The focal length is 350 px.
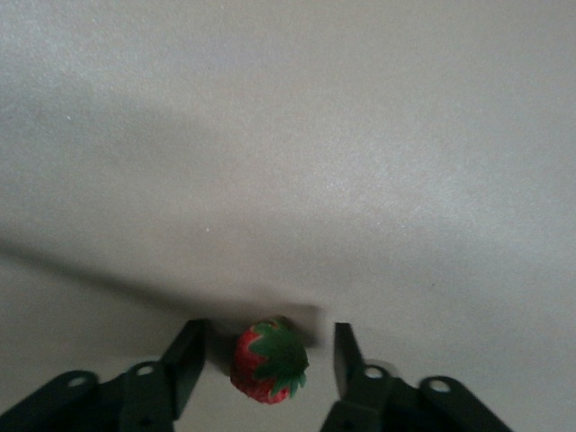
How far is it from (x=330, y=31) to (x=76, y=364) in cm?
17.6

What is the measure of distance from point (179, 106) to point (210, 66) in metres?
0.020

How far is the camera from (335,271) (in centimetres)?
16.0

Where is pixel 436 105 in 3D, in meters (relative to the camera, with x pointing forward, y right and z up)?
(0.156, 0.065, 0.051)

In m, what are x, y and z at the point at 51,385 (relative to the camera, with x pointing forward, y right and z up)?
(0.104, -0.072, -0.050)

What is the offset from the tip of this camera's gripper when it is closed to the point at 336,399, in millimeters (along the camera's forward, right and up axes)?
(7, 33, -27)

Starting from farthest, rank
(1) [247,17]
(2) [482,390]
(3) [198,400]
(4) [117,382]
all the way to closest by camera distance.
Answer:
(2) [482,390] > (3) [198,400] > (1) [247,17] > (4) [117,382]

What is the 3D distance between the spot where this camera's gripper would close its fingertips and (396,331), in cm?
6.3

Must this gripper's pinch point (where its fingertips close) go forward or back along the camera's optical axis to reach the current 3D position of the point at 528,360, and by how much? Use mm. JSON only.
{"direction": "forward", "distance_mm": 25}

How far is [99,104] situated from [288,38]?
7.8 cm

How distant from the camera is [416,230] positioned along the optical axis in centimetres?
16.4

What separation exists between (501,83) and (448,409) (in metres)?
0.143

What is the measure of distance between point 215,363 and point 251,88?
0.121 metres

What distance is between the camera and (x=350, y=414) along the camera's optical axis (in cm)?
8.7

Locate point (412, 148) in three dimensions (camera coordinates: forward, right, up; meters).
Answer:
(0.157, 0.055, 0.032)

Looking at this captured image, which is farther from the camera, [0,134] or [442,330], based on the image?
[442,330]

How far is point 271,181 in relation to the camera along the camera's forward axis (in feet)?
0.486

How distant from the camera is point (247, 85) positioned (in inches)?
5.52

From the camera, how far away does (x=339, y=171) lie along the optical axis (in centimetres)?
15.3

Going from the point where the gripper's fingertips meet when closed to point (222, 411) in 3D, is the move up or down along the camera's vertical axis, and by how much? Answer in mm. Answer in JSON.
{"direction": "down", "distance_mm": 28}

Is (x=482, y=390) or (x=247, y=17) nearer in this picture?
(x=247, y=17)

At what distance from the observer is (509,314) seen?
182mm

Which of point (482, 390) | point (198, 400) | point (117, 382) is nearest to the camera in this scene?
point (117, 382)

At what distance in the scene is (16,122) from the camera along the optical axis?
12.8cm

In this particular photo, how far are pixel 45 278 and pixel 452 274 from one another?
0.181m

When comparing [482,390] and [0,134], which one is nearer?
[0,134]

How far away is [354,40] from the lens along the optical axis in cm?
14.4
